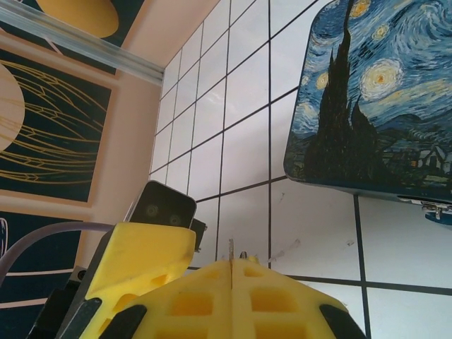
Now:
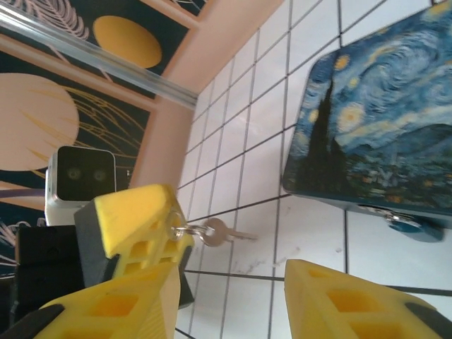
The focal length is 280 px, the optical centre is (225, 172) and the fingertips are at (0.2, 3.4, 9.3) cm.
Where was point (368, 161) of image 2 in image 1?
[414, 137]
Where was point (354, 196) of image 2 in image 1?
[396, 186]
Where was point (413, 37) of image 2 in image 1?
out of view
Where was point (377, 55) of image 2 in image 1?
out of view
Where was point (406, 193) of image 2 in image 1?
out of view
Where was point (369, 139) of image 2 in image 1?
[412, 107]
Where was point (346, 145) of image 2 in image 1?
[376, 117]
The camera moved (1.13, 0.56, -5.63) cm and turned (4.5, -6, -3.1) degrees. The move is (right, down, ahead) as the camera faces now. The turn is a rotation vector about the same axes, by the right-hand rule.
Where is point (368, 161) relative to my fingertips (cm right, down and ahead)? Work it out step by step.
Match in image 1: (414, 137)
Lens distortion: small
Corrected for the turn = (414, 137) rotated by (-4.5, 6, 3.1) degrees = (460, 169)
Shift in x = 460 - 368 = 92 px
Pixels from centre = 460 - 225 = 235 px
Depth = (focal length * move right - pixels from centre * move ahead) / shift = (280 * 1.13 - 235 * (-5.63)) / 92 = (316.4 - (-1323.05)) / 92 = 1639.45 / 92 = 17.8 cm
Right of the camera = (x - centre x) * depth / focal length = (368 - 225) * 17.8 / 280 = 9.1 cm
Down from the camera = (y - centre y) * depth / focal length = (161 - 172) * 17.8 / 280 = -0.7 cm
Offset = (right, down, depth) - fingertips = (9.1, -0.7, 17.8) - (0.2, 3.4, 9.3) = (8.9, -4.1, 8.5) cm
Between the fingers? no
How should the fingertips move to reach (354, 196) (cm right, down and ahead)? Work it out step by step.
Match in image 1: (396, 186)
Lens distortion: small
Corrected for the turn = (396, 186) rotated by (-4.5, 6, 3.1) degrees = (439, 221)
Shift in x = 439 - 354 = 85 px
Pixels from centre = 439 - 225 = 214 px
Depth = (focal length * move right - pixels from centre * move ahead) / shift = (280 * 1.13 - 214 * (-5.63)) / 85 = (316.4 - (-1204.82)) / 85 = 1521.22 / 85 = 17.9 cm
Right of the camera = (x - centre x) * depth / focal length = (354 - 225) * 17.9 / 280 = 8.2 cm
Down from the camera = (y - centre y) * depth / focal length = (196 - 172) * 17.9 / 280 = 1.5 cm
Offset = (right, down, depth) - fingertips = (8.2, 1.5, 17.9) - (0.2, 3.4, 9.3) = (8.0, -1.9, 8.6) cm
Between the fingers? no
